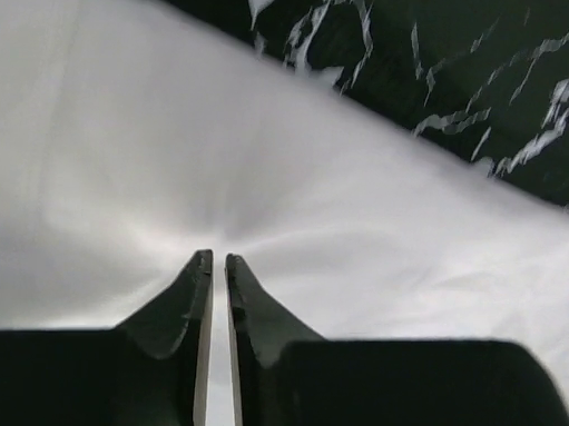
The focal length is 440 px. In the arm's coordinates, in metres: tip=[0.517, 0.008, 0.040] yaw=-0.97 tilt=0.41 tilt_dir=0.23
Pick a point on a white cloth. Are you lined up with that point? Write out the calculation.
White cloth: at (128, 141)
Going straight down, the gripper lands at: (213, 234)
Offset right in the image ~ -0.028 m
Offset up in the image ~ 0.037 m
Image right, in the arm's axes = (cos(yaw), sin(yaw)) = (cos(-0.97), sin(-0.97)) = (0.565, -0.825)
Image up, in the arm's axes = (-sin(yaw), cos(yaw)) = (0.825, 0.565)
Move = offset right * image right + offset up * image up = -0.028 * (0.565, -0.825) + 0.037 * (0.825, 0.565) = (0.015, 0.044) m
Target = tip + move = (0.517, 0.008) + (0.015, 0.044) = (0.532, 0.052) m
Distance to move = sqrt(0.015**2 + 0.044**2) = 0.046 m
Lined up (within 0.02 m)? 0.046 >= 0.02, so no
